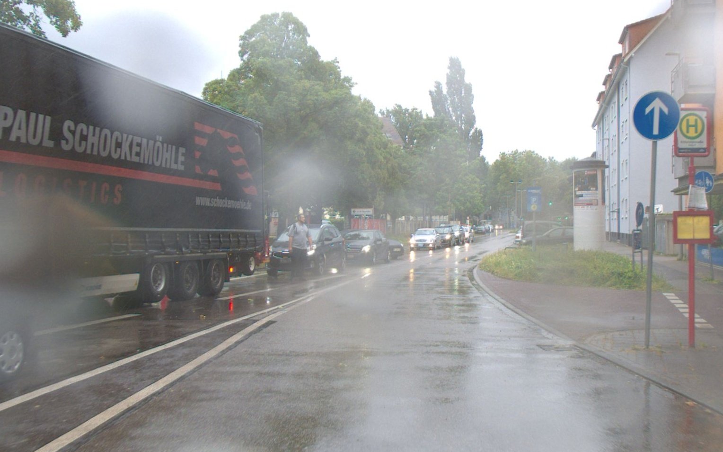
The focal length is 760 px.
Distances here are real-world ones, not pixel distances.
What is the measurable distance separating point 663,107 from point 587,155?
1071mm

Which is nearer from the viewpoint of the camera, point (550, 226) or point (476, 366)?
point (476, 366)

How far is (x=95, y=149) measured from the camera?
12.8 meters

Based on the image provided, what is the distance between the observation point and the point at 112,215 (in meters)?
13.1

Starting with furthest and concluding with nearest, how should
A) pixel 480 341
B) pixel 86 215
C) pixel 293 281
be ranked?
pixel 293 281 > pixel 86 215 > pixel 480 341

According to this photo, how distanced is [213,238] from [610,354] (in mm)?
9765

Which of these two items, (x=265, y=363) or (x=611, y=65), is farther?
(x=611, y=65)

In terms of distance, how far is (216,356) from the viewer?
8713 mm

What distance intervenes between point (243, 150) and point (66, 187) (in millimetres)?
7138

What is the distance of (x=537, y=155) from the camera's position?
32.3 feet

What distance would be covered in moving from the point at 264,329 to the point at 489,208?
11.6 ft

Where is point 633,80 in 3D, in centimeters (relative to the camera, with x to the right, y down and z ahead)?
(342, -174, 943)

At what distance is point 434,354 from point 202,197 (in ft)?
28.7

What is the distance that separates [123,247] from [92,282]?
2.36 feet

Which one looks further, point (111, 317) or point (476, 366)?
point (111, 317)

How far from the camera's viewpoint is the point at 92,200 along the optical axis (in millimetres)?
12283

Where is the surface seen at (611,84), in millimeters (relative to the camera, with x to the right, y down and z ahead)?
(3151, -1704, 9485)

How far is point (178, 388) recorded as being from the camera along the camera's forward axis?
278 inches

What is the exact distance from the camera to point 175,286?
15332 millimetres

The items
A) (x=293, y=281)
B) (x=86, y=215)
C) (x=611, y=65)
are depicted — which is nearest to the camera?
(x=611, y=65)

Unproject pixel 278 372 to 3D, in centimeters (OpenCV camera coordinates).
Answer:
(-85, 142, 786)

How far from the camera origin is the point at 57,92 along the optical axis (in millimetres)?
11549

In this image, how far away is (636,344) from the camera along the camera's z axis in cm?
972
